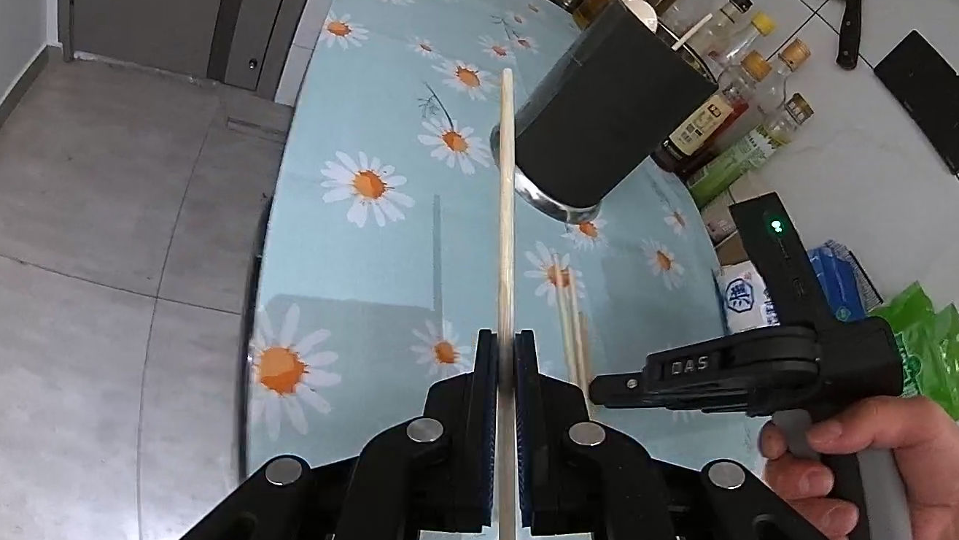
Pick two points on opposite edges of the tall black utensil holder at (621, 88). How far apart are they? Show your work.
Physical span ≈ 10.0 cm
Edges: (550, 71), (641, 160)
Span in pixels = √((641 − 550)² + (160 − 71)²) = 127 px
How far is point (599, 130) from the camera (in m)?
0.320
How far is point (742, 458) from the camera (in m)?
0.329
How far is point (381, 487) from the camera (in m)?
0.064
